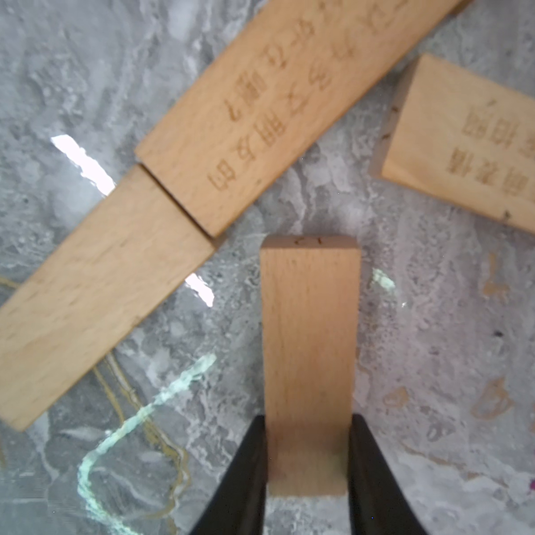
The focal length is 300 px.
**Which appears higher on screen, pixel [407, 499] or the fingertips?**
the fingertips

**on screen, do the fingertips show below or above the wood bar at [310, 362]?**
below

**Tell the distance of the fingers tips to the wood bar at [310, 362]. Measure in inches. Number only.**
1.2

